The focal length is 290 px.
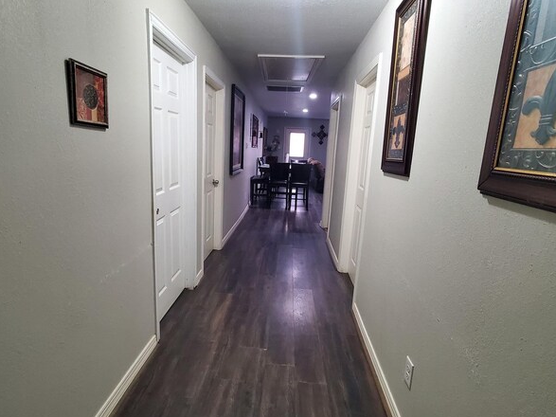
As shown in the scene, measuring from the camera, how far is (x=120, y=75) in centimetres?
132

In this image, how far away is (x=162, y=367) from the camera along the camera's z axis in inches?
66.9

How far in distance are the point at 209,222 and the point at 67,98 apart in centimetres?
245

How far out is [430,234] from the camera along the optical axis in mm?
1183

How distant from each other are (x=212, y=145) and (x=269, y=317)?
1957 mm

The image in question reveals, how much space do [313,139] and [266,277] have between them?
851 centimetres

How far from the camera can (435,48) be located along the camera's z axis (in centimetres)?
128

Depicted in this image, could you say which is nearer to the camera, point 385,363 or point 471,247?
point 471,247

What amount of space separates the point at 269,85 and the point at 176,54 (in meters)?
3.01

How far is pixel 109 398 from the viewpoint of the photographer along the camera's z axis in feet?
4.48

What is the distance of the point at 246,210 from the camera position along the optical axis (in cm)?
581

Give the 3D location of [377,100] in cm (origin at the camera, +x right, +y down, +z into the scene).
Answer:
(72, -78, 212)

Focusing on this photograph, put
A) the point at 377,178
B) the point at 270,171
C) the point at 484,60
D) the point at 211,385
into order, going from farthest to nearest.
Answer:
the point at 270,171 → the point at 377,178 → the point at 211,385 → the point at 484,60

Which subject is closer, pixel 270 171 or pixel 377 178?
pixel 377 178

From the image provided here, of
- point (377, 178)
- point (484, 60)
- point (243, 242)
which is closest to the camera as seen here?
point (484, 60)

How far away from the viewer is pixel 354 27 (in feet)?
7.81

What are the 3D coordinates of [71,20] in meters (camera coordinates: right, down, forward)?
(-0.73, -0.66, 0.99)

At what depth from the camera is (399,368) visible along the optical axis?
1406 millimetres

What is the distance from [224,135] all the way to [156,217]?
1873 millimetres

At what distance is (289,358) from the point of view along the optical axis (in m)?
1.84

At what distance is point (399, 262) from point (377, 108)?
1177 mm

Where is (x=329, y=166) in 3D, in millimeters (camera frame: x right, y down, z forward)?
(817, -677, 4651)
